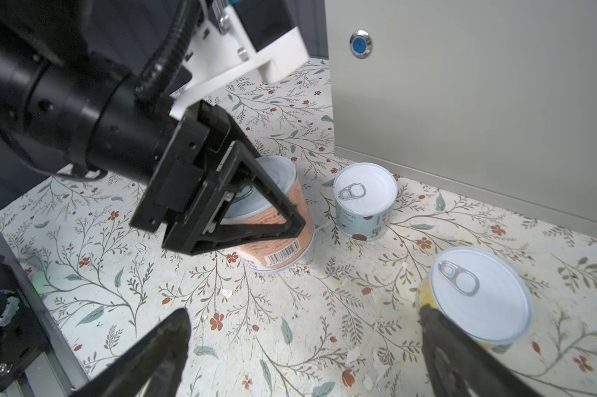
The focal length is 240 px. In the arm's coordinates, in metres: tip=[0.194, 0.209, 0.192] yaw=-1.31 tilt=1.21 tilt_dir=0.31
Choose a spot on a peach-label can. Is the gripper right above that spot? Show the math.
Peach-label can: at (278, 243)
Going straight down, the gripper lands at: (332, 375)
Gap right in the picture: about -0.028 m
Gap up in the picture: about 0.066 m
Picture right, in the arm's axes = (cos(yaw), sin(yaw)) = (cos(-1.31), sin(-1.31)) = (0.258, -0.966)
Picture up, in the arm's axes = (-sin(yaw), cos(yaw)) = (0.966, 0.258)
Move = gap right * picture right + gap up * picture up = -0.028 * (0.258, -0.966) + 0.066 * (0.966, 0.258) = (0.057, 0.044) m
Target = tip + move = (0.194, 0.209) + (0.057, 0.044) = (0.251, 0.253) m
Length of the move = sqrt(0.057^2 + 0.044^2) = 0.072 m
Lined up (within 0.02 m)? 0.072 >= 0.02, so no
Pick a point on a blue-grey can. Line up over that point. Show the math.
Blue-grey can: at (365, 204)
Going straight down, the gripper lands at: (332, 375)
Gap right in the picture: about 0.053 m
Gap up in the picture: about 0.141 m
Picture right, in the arm's axes = (cos(yaw), sin(yaw)) = (cos(-1.31), sin(-1.31)) = (0.258, -0.966)
Picture up, in the arm's axes = (-sin(yaw), cos(yaw)) = (0.966, 0.258)
Move = gap right * picture right + gap up * picture up = 0.053 * (0.258, -0.966) + 0.141 * (0.966, 0.258) = (0.150, -0.015) m
Target = tip + move = (0.194, 0.209) + (0.150, -0.015) = (0.344, 0.194) m
Length of the move = sqrt(0.150^2 + (-0.015)^2) = 0.151 m
Lined up before the move (within 0.02 m)? 0.151 >= 0.02, so no
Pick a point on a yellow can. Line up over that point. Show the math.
Yellow can: at (481, 295)
Going straight down, the gripper lands at: (332, 375)
Gap right in the picture: about 0.133 m
Gap up in the picture: about 0.042 m
Picture right, in the arm's axes = (cos(yaw), sin(yaw)) = (cos(-1.31), sin(-1.31)) = (0.258, -0.966)
Picture up, in the arm's axes = (-sin(yaw), cos(yaw)) = (0.966, 0.258)
Move = gap right * picture right + gap up * picture up = 0.133 * (0.258, -0.966) + 0.042 * (0.966, 0.258) = (0.075, -0.118) m
Target = tip + move = (0.194, 0.209) + (0.075, -0.118) = (0.269, 0.091) m
Length of the move = sqrt(0.075^2 + (-0.118)^2) = 0.140 m
Lined up before the move (within 0.02 m)? 0.140 >= 0.02, so no
